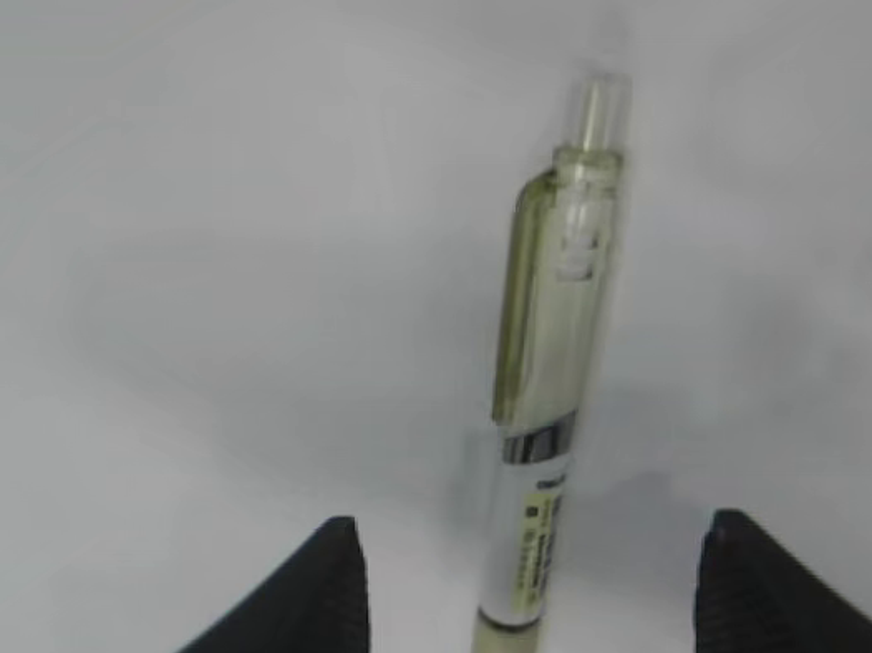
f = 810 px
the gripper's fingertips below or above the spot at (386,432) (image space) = Below.
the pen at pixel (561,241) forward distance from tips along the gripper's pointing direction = 2.2 cm.
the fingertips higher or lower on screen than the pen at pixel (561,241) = Lower.
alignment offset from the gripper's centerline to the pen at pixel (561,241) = Right 0.6 cm; up 3.9 cm.
